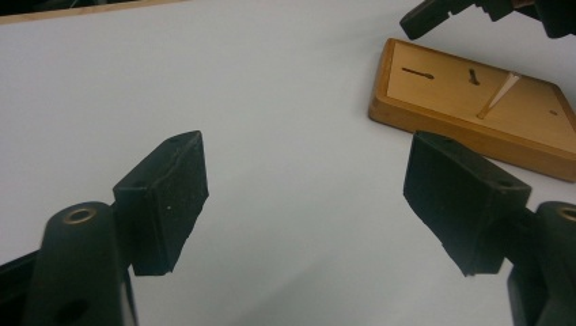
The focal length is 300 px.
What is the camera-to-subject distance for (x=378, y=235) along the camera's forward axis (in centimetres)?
18.1

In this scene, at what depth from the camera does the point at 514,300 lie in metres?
0.069

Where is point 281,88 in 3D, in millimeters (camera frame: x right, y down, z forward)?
(-6, -67, 267)

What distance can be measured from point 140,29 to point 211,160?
0.661 feet

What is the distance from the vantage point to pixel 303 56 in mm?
309

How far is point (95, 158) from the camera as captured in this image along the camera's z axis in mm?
191

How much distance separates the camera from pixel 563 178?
22.9 cm

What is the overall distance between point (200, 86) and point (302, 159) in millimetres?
115

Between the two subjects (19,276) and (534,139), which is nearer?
(19,276)

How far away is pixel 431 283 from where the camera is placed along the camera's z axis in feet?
0.540

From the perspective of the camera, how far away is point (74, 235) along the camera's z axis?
6.3cm

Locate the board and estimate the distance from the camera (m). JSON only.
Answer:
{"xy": [476, 107], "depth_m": 0.245}

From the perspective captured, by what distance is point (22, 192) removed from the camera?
0.552 feet

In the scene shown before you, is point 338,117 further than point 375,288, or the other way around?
point 338,117

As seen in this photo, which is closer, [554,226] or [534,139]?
[554,226]

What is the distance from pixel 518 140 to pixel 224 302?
238 millimetres

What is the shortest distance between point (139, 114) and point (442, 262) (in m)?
0.231

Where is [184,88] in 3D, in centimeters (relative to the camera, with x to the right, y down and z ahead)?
(-8.9, -6.3, 25.1)
